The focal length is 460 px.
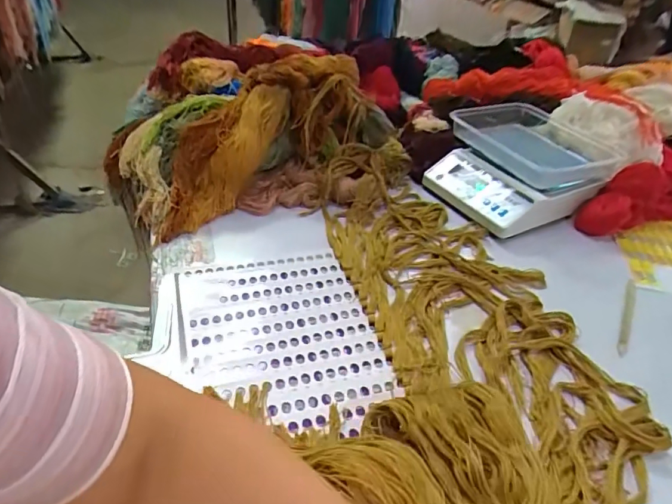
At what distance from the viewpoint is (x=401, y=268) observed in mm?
618

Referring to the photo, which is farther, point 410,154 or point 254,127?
point 410,154

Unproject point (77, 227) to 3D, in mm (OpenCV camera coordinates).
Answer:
(-900, -85, 1595)

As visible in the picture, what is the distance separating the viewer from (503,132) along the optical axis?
845 millimetres

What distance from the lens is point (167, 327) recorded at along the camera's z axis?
1.892 ft

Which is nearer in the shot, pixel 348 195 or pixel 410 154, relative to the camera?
pixel 348 195

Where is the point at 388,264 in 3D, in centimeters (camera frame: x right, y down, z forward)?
(7.0, 1.7, 61.9)

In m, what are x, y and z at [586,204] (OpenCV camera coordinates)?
(0.398, -0.075, 0.740)

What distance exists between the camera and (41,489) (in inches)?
9.13

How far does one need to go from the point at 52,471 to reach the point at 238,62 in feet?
2.967

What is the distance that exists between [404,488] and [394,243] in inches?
14.98

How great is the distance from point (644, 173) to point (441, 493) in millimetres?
615

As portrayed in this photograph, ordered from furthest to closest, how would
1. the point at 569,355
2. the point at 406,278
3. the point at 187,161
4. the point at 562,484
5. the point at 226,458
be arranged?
the point at 187,161, the point at 406,278, the point at 569,355, the point at 562,484, the point at 226,458

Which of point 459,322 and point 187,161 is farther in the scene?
point 187,161

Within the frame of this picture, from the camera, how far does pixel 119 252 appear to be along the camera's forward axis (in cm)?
151.4

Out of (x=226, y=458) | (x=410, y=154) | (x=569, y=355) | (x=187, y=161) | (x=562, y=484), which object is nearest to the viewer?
(x=226, y=458)

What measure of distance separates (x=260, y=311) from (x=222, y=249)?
130mm

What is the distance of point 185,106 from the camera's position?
0.760 metres

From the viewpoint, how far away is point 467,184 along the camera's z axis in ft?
2.412

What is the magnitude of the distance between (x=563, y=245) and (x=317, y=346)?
434 millimetres

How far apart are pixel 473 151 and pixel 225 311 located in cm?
50.0

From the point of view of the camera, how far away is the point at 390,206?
74.3cm

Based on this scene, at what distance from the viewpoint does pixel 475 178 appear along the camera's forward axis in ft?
2.418
